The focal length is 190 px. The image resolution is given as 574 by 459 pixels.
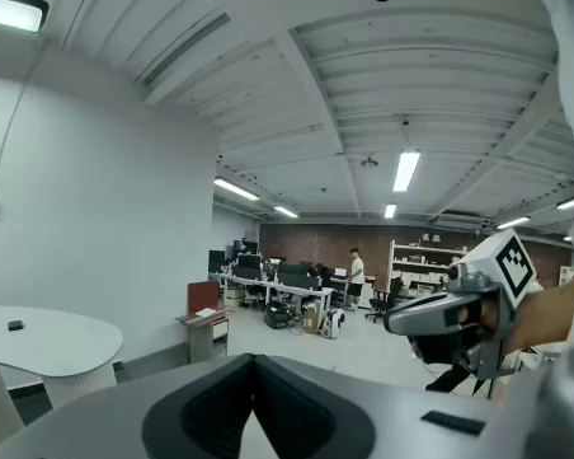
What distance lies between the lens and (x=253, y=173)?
11.791ft

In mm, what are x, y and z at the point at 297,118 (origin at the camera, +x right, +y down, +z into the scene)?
(155, -1285, 2169)

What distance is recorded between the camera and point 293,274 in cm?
361.0

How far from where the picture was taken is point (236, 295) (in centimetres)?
416.6

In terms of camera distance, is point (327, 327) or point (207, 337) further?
point (327, 327)

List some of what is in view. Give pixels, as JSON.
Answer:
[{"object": "table", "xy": [12, 341]}]

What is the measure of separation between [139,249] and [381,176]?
12.002 feet

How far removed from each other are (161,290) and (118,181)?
1016 millimetres

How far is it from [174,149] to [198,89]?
0.645 meters

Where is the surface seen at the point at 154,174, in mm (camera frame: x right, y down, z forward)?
(-1124, -523, 1427)

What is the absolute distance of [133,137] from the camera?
1240mm

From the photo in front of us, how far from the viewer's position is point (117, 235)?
1.113 m

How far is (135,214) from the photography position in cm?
126.1

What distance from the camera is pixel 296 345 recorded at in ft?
8.525

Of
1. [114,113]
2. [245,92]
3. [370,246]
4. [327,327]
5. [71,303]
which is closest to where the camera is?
[71,303]

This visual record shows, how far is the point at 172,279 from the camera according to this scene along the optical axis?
154.9 cm

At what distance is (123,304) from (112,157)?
3.876 feet

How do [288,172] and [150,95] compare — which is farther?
[288,172]
